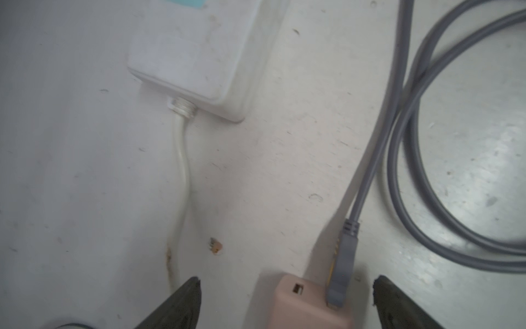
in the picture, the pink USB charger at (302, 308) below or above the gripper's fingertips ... below
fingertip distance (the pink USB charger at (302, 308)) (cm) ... 1.6
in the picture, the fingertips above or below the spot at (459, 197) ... below
